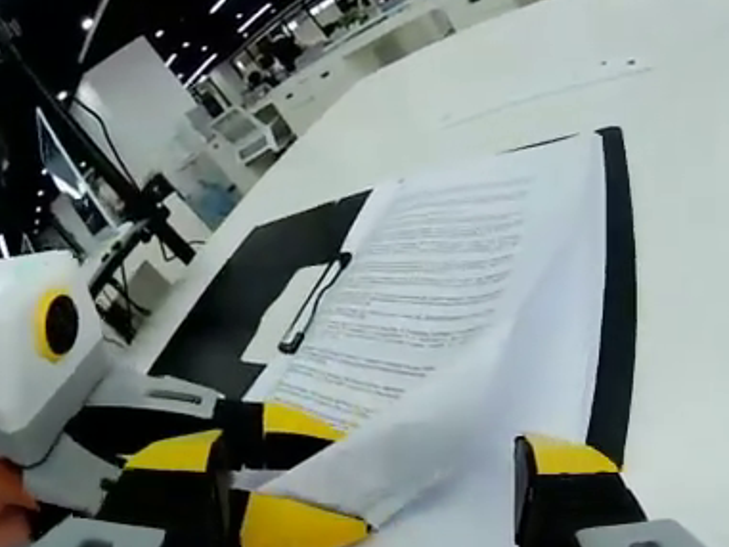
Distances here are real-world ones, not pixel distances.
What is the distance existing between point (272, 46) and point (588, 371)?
18.037ft

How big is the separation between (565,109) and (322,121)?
68.4 cm

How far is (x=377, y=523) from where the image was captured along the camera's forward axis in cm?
14.2

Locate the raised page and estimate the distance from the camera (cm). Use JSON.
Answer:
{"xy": [444, 295], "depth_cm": 22.5}

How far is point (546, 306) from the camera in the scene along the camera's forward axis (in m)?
0.175

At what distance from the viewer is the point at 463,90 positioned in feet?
1.644

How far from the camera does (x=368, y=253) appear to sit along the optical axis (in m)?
0.310

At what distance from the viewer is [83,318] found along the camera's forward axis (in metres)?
0.134

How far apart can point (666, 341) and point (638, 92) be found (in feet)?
0.820

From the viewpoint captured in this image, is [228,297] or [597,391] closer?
[597,391]

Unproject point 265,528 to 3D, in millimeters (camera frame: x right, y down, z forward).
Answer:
(-35, 92, 121)

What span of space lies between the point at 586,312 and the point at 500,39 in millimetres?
658

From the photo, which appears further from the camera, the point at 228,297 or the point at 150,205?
the point at 150,205

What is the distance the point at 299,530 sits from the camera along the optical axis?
12.5 cm

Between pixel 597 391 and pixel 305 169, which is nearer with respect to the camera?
pixel 597 391

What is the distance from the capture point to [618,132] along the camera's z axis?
24.4 cm

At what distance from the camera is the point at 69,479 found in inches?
4.11

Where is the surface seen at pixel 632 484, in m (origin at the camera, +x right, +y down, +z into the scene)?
(0.095, 0.075, 0.106)
